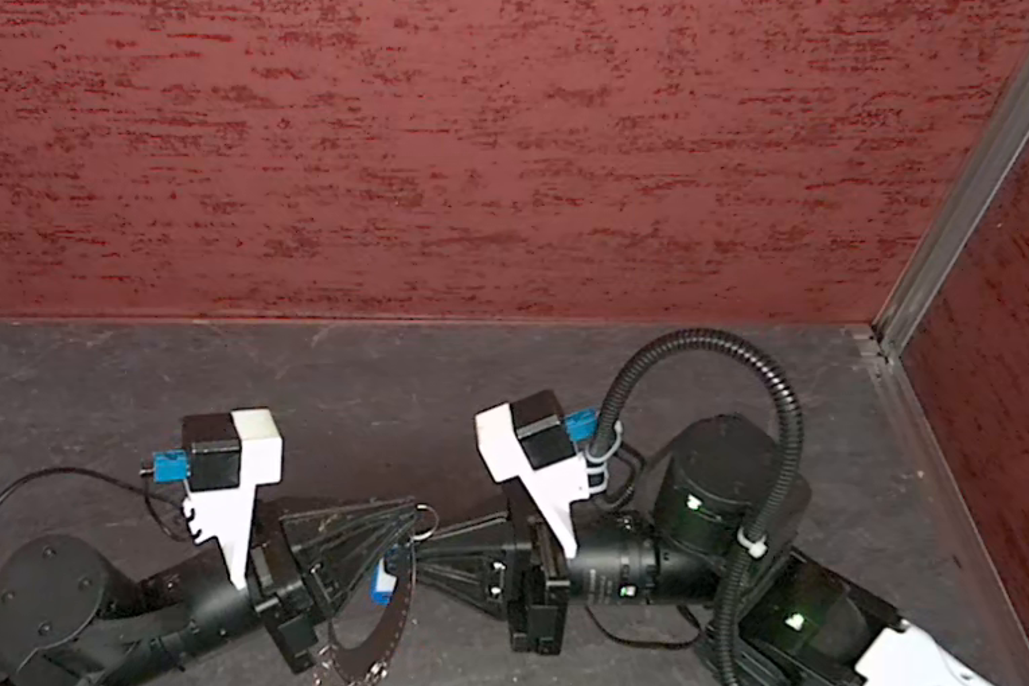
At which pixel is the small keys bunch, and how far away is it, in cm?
(421, 662), 95.2 cm
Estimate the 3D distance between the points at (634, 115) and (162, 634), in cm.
77.7
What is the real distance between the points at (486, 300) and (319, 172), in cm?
28.3
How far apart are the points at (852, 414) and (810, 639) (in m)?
0.735
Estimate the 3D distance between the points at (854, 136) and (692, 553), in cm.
72.9
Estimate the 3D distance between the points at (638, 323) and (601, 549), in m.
0.755
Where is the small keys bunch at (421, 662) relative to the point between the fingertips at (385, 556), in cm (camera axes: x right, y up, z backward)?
3.5, -15.5, -36.6
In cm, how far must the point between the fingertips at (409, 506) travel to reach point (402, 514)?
0.7
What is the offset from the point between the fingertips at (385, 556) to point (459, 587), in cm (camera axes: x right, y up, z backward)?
4.4, -1.9, 0.0
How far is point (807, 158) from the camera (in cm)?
107.4
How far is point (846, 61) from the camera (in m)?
0.989
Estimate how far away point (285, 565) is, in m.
0.511
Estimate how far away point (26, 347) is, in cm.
121.8
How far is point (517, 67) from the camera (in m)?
0.989
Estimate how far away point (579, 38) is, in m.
0.963
